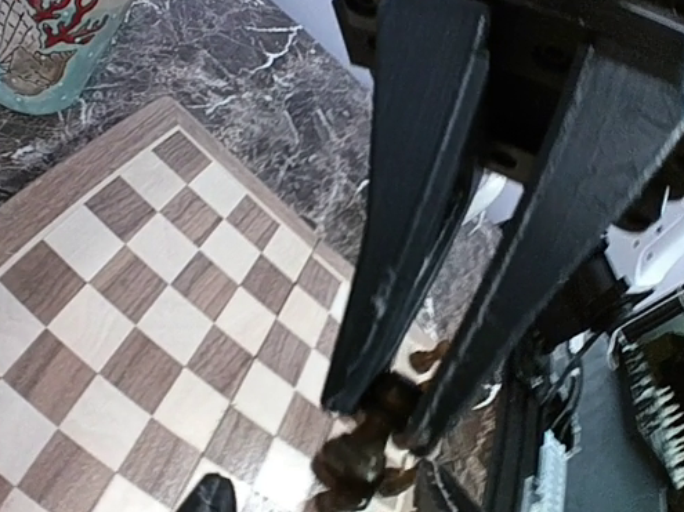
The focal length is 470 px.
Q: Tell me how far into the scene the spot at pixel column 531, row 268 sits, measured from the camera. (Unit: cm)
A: 7.3 centimeters.
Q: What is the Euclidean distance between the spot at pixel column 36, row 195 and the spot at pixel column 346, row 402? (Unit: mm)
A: 189 millimeters.
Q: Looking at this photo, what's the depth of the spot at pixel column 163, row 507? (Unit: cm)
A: 16.8 centimeters.
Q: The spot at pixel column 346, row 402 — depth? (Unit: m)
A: 0.084 meters.
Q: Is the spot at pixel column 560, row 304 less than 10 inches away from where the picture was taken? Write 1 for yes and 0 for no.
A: 0
